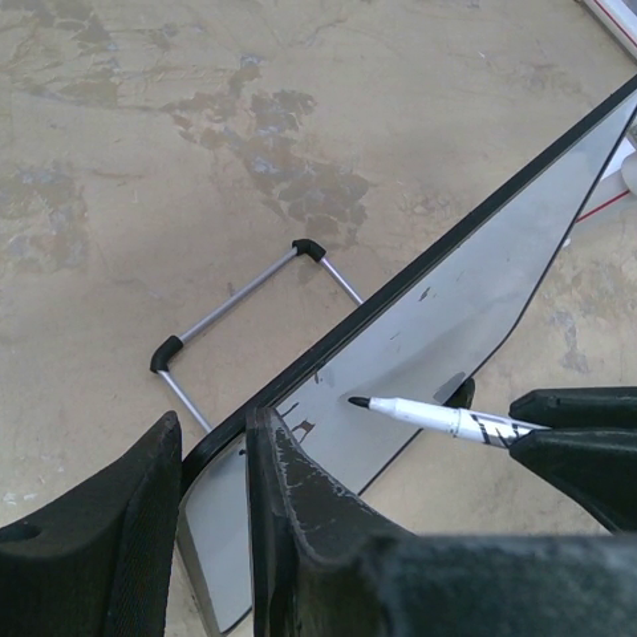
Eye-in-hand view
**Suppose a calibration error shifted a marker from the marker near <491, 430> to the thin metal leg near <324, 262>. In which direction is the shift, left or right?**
left

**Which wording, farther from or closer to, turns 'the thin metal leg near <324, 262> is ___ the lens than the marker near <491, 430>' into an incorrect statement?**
closer to

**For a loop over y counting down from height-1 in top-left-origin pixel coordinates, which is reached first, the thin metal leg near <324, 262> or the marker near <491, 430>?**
the marker

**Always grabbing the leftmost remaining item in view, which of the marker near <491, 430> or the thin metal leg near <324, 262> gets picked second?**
the marker

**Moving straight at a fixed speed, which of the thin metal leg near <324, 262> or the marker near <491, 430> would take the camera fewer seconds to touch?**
the marker

